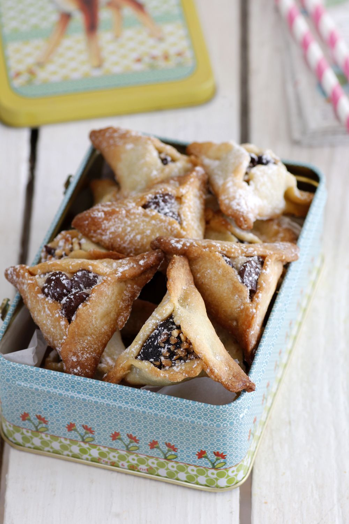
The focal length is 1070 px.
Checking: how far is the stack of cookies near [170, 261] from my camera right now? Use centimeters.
44.2 cm
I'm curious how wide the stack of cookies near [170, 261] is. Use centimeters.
12.7 cm
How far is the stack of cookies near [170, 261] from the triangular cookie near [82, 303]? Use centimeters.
4.0 cm
